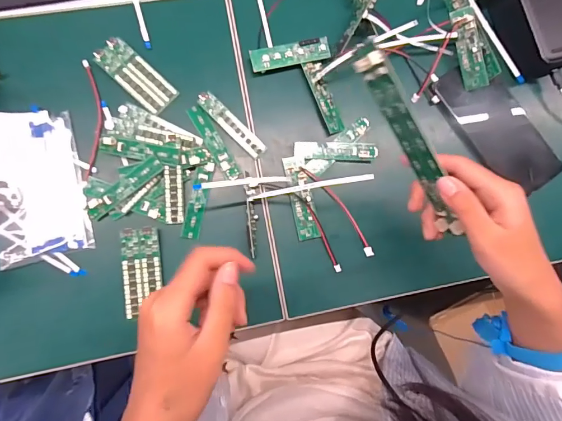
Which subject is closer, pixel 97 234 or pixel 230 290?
pixel 230 290

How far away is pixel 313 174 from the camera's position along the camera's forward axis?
1.287 ft

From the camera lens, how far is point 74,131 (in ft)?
1.229

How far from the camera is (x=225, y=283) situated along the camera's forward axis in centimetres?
25.4

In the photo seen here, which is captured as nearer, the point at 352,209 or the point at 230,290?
the point at 230,290

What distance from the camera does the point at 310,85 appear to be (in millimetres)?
393

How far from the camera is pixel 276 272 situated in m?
0.388

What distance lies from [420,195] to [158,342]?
22.0 cm

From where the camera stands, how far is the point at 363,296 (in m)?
0.387

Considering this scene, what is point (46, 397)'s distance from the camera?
57.2 cm

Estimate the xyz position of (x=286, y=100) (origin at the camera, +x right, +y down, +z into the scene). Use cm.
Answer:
(0.6, -11.6, 39.9)

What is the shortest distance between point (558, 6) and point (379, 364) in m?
0.425

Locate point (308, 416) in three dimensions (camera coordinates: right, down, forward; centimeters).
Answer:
(2.8, 21.6, 42.9)

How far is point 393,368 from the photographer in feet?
1.528

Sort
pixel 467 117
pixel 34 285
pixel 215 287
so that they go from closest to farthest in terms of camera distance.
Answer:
pixel 215 287 → pixel 34 285 → pixel 467 117

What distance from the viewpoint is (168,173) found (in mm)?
369

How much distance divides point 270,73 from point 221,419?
368 millimetres

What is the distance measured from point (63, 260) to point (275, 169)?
0.709 ft

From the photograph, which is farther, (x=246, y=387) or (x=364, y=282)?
(x=246, y=387)

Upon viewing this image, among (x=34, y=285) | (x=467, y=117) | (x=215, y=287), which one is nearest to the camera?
(x=215, y=287)

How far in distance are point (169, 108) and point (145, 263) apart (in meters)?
0.154

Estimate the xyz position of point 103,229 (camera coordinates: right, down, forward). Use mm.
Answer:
(-169, 17, 373)

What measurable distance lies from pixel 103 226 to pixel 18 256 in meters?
0.077
